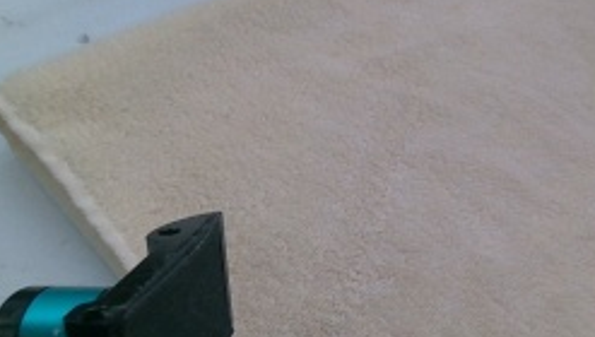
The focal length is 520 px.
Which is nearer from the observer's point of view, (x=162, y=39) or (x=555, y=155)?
(x=555, y=155)

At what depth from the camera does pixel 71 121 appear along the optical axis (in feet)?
0.70

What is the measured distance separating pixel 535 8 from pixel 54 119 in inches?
9.19

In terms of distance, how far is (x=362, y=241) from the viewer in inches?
7.40

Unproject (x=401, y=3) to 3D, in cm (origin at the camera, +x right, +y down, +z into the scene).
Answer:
(5.3, -8.4, 26.9)

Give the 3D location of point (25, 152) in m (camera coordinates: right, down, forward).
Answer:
(-0.098, -0.005, 0.207)

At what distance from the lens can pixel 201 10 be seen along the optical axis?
256mm

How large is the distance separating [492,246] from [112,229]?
134 millimetres

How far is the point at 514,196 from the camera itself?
0.659 feet

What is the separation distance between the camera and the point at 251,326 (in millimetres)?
168

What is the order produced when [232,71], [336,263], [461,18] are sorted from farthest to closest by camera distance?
[461,18], [232,71], [336,263]

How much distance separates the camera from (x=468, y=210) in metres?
0.20

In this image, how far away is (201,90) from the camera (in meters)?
0.23

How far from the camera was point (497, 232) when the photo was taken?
18.9cm

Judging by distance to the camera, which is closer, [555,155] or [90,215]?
[90,215]

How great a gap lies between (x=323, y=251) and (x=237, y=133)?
0.06 meters

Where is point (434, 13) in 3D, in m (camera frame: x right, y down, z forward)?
(0.070, -0.079, 0.266)

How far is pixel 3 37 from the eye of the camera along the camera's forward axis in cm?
26.1

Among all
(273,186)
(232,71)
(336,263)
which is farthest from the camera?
(232,71)

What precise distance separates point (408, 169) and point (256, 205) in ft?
0.20

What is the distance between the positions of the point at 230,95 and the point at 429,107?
3.42 inches

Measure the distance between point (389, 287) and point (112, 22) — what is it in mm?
187
